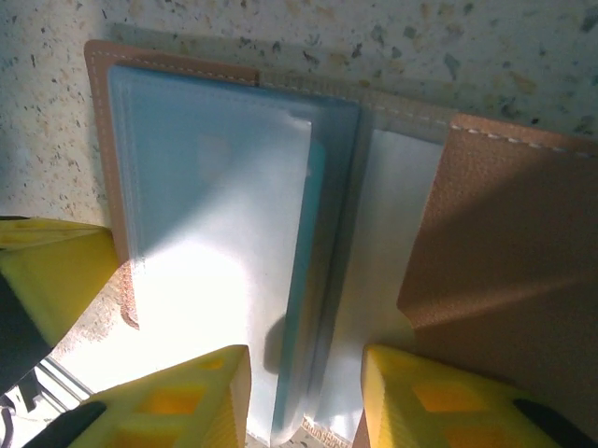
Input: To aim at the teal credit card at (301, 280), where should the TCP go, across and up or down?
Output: 0.1 centimeters to the left, 2.3 centimeters up
